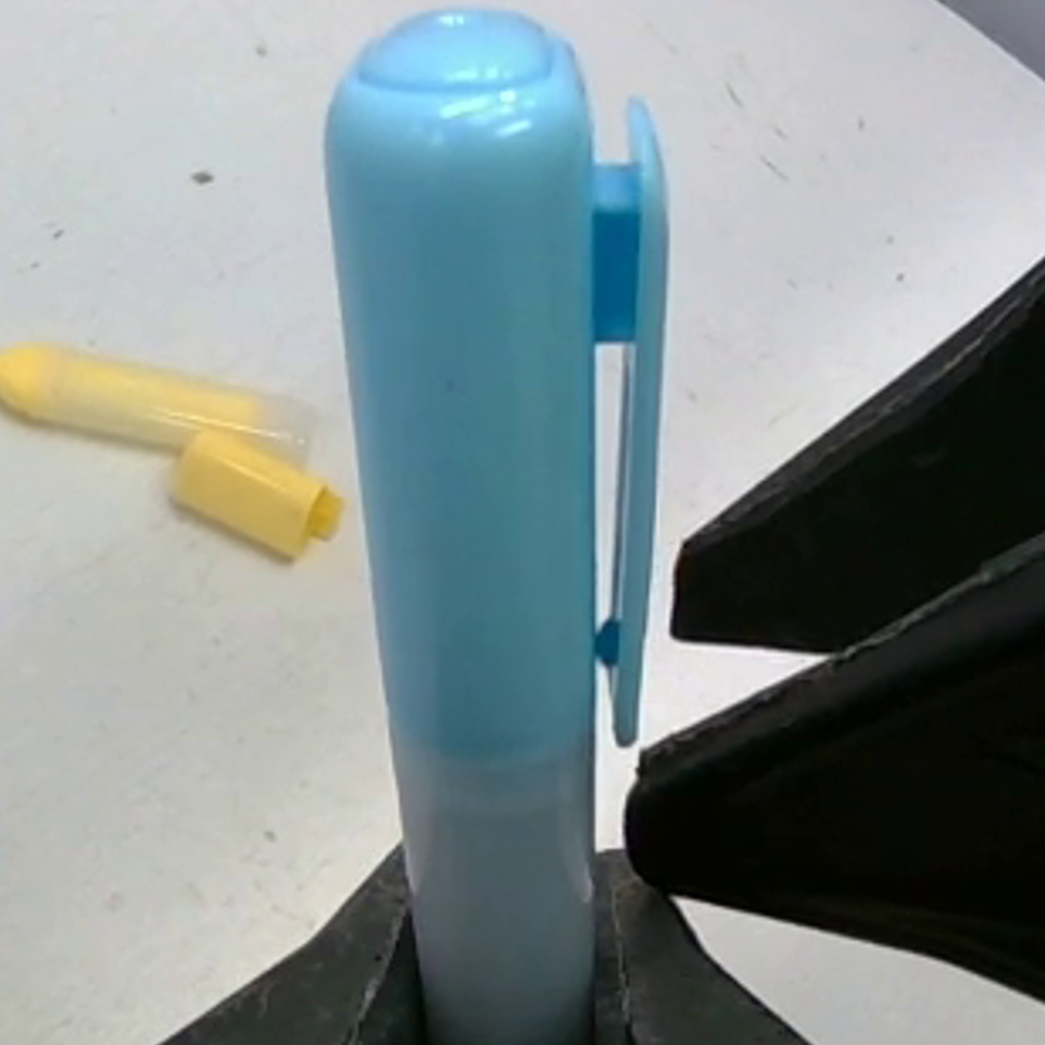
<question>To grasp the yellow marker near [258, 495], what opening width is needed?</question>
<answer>2.4 cm</answer>
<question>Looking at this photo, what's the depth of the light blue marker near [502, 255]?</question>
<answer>6.7 cm</answer>
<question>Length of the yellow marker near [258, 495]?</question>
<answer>4.6 cm</answer>
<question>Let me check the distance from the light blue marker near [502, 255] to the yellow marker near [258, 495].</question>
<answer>31.6 cm</answer>
